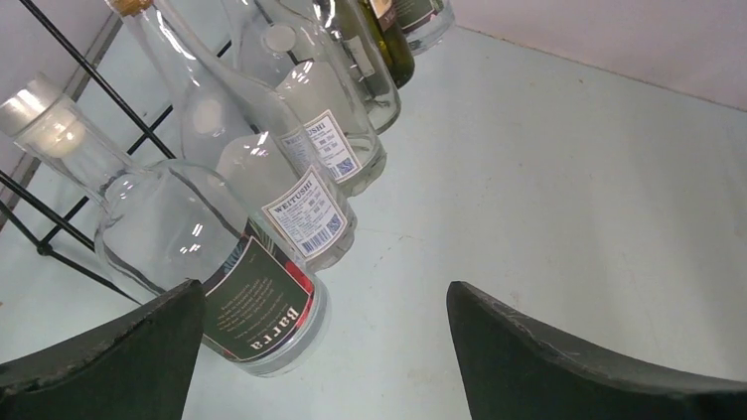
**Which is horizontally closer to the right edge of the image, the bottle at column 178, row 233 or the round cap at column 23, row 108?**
The bottle.

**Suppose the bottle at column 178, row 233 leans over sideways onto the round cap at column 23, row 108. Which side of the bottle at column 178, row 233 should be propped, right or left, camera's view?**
Left.

